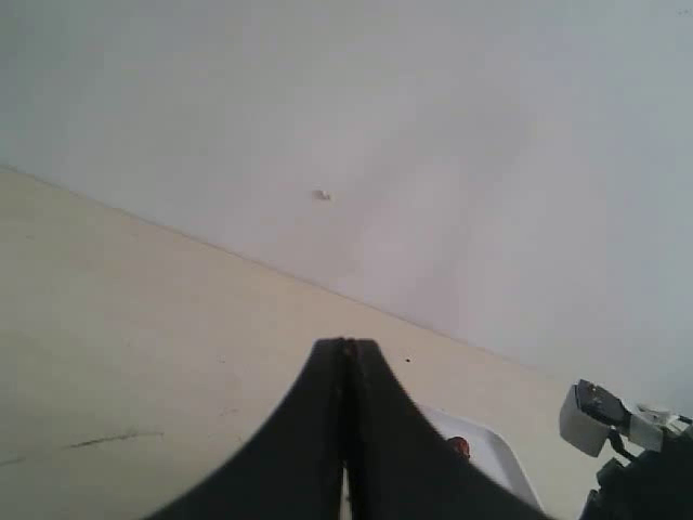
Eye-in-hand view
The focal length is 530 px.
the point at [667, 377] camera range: 91.4cm.
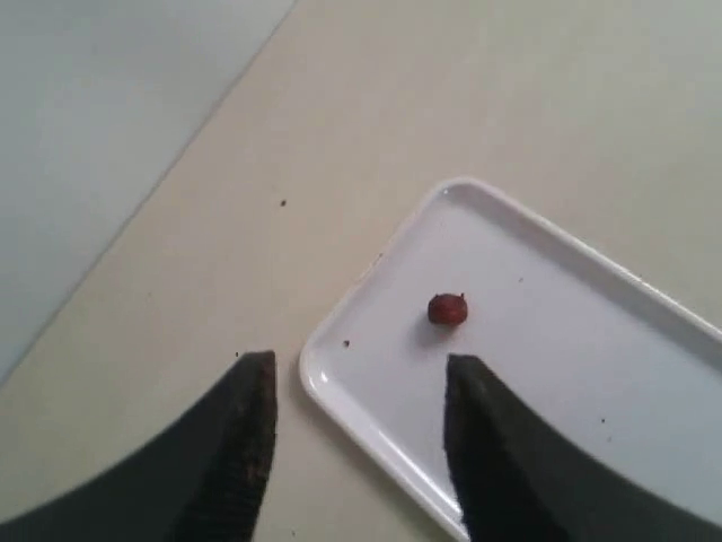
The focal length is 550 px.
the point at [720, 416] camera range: 31.9cm.
